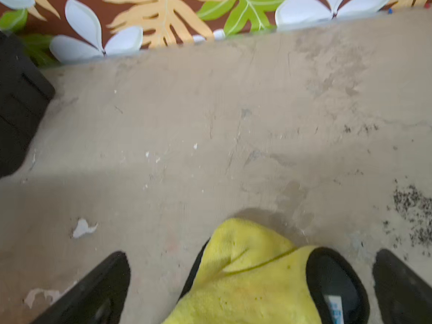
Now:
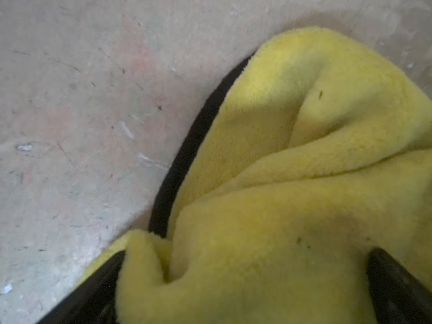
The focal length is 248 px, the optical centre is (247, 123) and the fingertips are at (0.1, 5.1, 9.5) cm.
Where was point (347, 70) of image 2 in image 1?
[243, 232]
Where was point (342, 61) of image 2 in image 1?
[240, 229]
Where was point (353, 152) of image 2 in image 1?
[248, 262]
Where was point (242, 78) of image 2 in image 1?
[208, 243]
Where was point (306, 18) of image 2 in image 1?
[238, 214]
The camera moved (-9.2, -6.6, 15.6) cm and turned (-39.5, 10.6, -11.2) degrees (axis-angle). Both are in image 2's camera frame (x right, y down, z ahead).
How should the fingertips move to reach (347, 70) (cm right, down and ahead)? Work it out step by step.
Same point in image 1: (243, 232)
Lens distortion: small
Without the rotation = (243, 232) rotated by (39.5, -10.6, 11.2) degrees = (192, 46)
Shift in x = 192 − 347 = -155 px
Pixels from centre = 192 − 247 = -55 px
Depth = (focal length × move right − pixels from centre × move ahead) ÷ shift = (248 × (-9.2) − (-55) × 15.6) ÷ (-155) = (-2281.6 − (-858)) ÷ (-155) = -1423.6 ÷ (-155) = 9.2 cm
Right of the camera ≈ 3.7 cm
Down from the camera ≈ -1.8 cm
From the fingertips = (right, down, depth) − fingertips = (3.7, -1.8, 9.2) − (0.1, 5.1, 9.5) = (3.6, -6.9, -0.3) cm
Between the fingers? no
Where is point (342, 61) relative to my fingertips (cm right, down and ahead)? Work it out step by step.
Same point in image 1: (240, 229)
Lens distortion: small
Without the rotation = (240, 229) rotated by (39.5, -10.6, 11.2) degrees = (190, 43)
Shift in x = 190 − 342 = -152 px
Pixels from centre = 190 − 247 = -57 px
Depth = (focal length × move right − pixels from centre × move ahead) ÷ shift = (248 × (-9.2) − (-57) × 15.6) ÷ (-152) = (-2281.6 − (-889.2)) ÷ (-152) = -1392.4 ÷ (-152) = 9.2 cm
Right of the camera ≈ 3.5 cm
Down from the camera ≈ -2.1 cm
From the fingertips = (right, down, depth) − fingertips = (3.5, -2.1, 9.2) − (0.1, 5.1, 9.5) = (3.4, -7.2, -0.3) cm
Between the fingers? no
